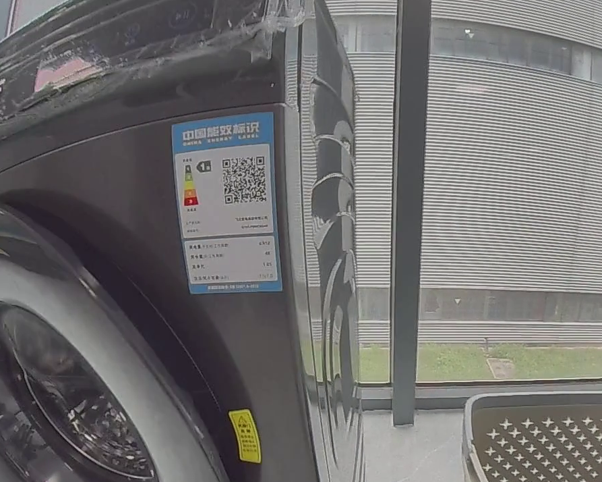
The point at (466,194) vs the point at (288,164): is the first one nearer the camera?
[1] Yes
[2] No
2

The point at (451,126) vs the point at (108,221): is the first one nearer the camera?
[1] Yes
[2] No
2

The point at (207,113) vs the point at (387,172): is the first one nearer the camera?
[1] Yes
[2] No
1

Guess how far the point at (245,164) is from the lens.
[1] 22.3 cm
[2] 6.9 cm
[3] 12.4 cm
1

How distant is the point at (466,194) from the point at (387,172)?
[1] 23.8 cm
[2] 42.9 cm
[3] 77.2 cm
1

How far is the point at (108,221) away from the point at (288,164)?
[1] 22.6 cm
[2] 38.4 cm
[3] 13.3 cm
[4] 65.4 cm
3

